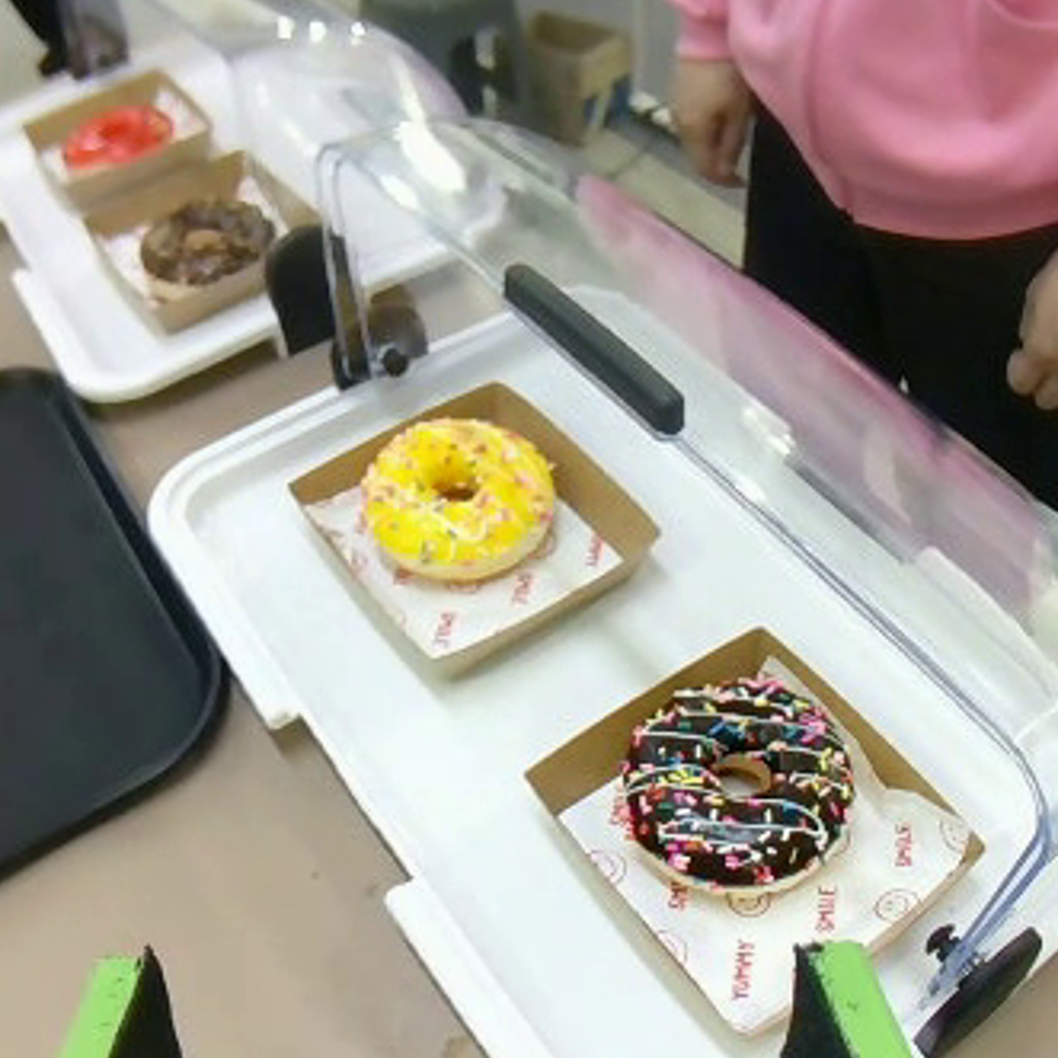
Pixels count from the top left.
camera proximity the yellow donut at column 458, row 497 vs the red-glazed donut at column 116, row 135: The yellow donut.
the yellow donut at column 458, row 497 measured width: 8.9 cm.
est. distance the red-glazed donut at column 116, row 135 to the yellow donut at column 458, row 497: 50.8 cm.
